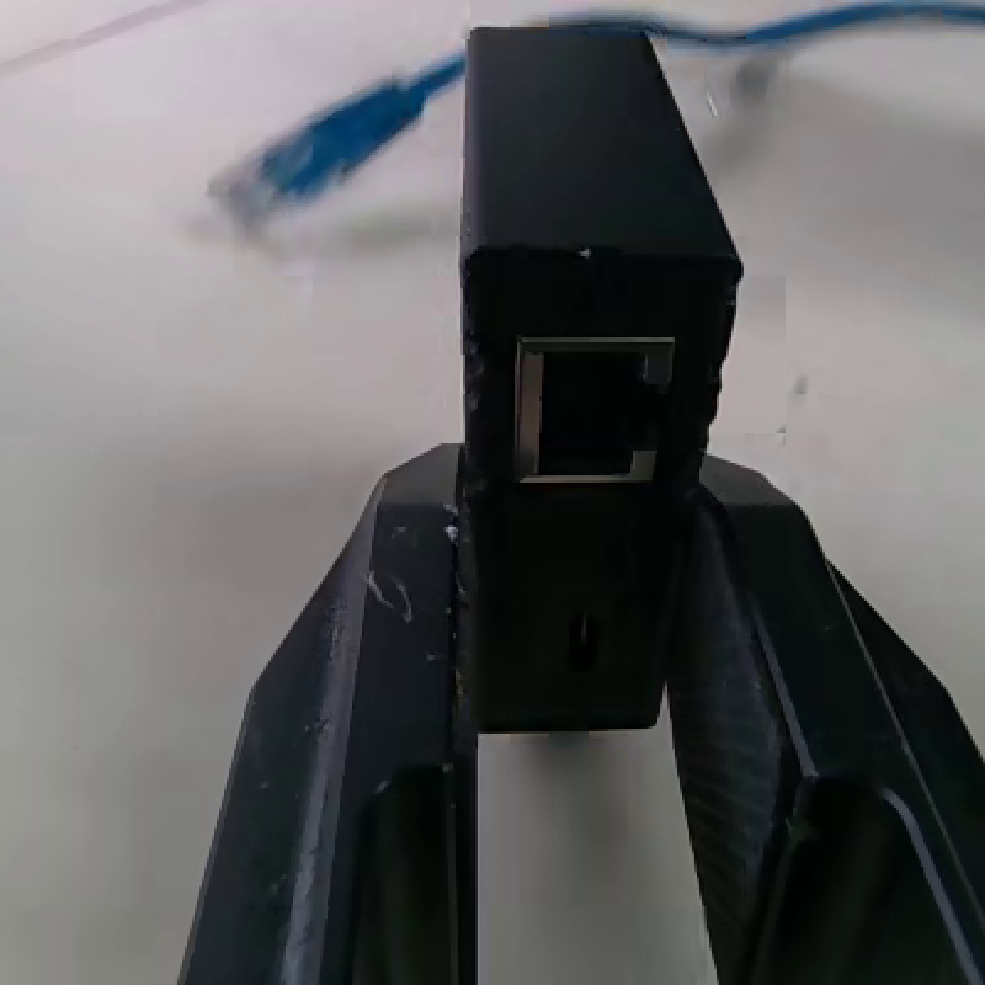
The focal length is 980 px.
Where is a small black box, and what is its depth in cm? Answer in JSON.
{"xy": [599, 259], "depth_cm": 7.1}
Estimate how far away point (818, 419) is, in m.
0.14
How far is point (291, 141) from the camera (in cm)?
18.8
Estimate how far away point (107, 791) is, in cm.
9.0
